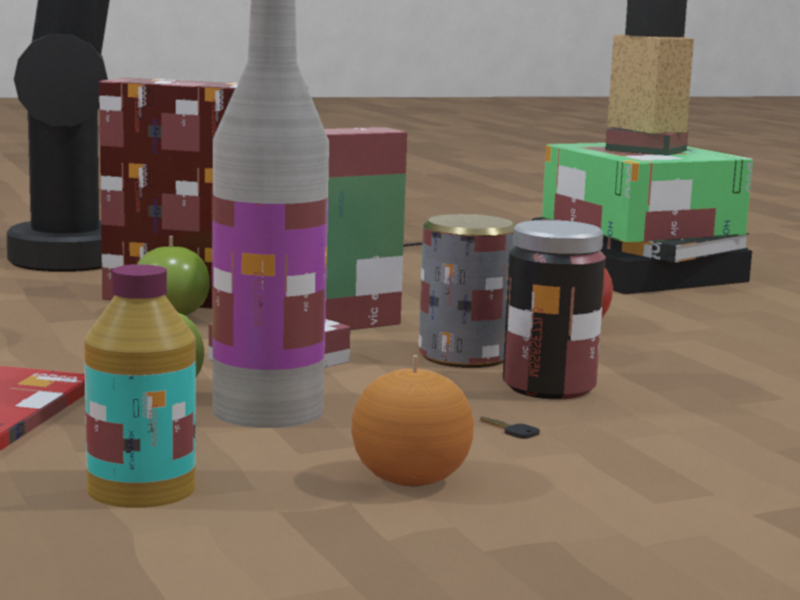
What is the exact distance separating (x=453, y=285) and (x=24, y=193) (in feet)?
3.149

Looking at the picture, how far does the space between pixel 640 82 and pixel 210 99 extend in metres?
0.455

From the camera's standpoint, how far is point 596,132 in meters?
2.874

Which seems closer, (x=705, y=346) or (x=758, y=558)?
(x=758, y=558)

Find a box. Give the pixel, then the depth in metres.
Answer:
[645, 142], 1.390 metres

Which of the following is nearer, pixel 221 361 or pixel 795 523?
pixel 795 523

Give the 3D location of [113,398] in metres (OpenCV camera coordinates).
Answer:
(-0.157, 0.054, 0.747)

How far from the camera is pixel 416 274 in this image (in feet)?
4.595

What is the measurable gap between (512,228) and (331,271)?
0.171 metres

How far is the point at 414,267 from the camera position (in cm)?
143.5

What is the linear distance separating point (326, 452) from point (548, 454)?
14.1 cm

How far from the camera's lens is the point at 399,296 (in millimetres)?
1185

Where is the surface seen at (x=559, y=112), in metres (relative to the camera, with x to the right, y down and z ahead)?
(0.387, -0.455, 3.314)

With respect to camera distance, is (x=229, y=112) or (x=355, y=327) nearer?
(x=229, y=112)

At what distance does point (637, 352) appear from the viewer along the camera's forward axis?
112.6cm

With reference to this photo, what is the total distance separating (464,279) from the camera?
104.3 cm

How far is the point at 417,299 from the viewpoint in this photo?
1.289 m

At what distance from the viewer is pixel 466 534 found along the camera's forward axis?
2.427ft
